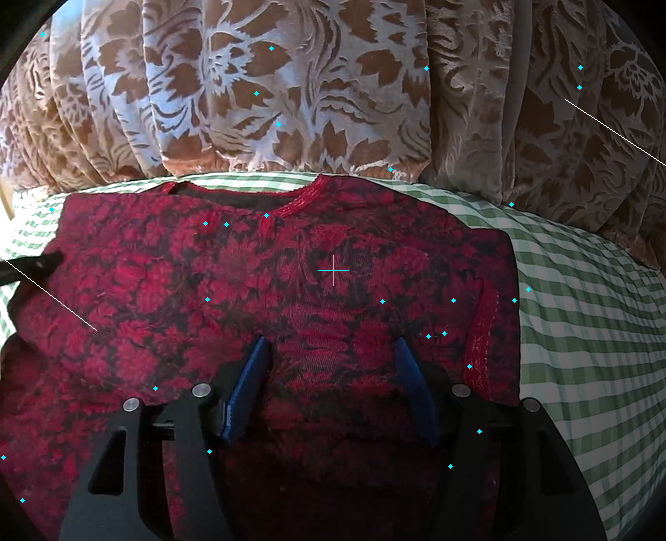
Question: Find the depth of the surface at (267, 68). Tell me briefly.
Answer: Maybe 20.0 centimeters.

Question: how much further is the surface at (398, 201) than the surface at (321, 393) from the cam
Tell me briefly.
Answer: 8.7 centimeters, approximately.

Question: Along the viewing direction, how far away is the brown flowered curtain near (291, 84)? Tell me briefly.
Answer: About 21.6 centimeters from the camera.

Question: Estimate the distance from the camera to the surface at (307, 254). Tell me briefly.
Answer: Close to 13.0 centimeters.

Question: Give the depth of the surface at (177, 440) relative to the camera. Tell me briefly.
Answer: Roughly 4.7 centimeters from the viewpoint.

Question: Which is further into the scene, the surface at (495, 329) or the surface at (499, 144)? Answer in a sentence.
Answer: The more distant is the surface at (499, 144).

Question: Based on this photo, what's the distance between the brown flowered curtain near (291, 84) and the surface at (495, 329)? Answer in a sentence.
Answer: My estimate is 28.5 centimeters.

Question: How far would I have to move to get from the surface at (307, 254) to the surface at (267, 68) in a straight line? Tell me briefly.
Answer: Roughly 23.1 centimeters in a straight line.

